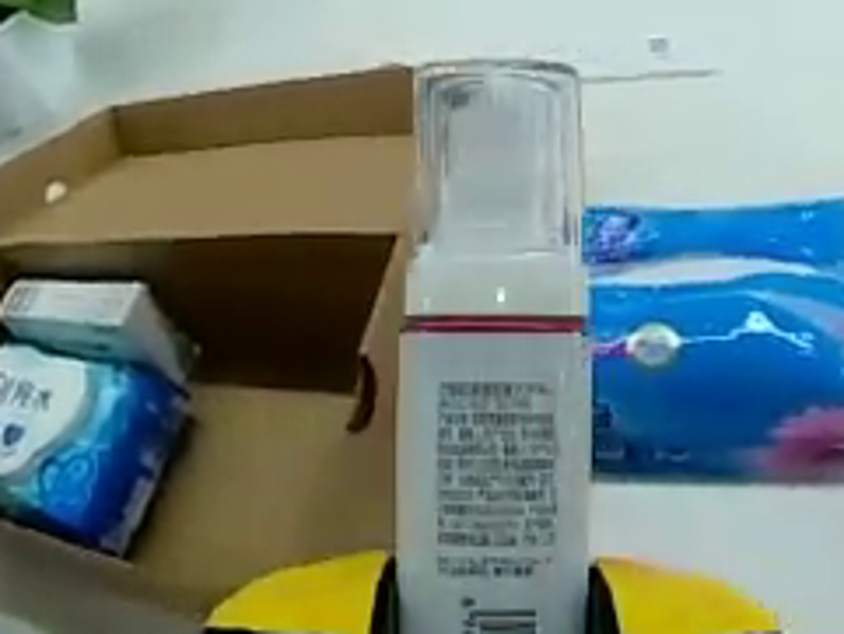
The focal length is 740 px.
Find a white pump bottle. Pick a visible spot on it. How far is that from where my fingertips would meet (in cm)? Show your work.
Where the fingertips would meet: pixel (531, 534), depth ≈ 12.8 cm
White pump bottle: pixel (492, 464), depth ≈ 9.6 cm
Forward = object depth - fingertip depth = 9.6 - 12.8 = -3.2 cm
Right of the fingertips ≈ -0.8 cm
Down from the fingertips ≈ -2.4 cm
Distance = √(forward² + right² + down²) = √((-3.2)² + (-0.8)² + (-2.4)²) = 4.1 cm
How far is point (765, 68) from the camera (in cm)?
46.0
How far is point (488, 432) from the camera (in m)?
0.097
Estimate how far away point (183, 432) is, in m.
0.354
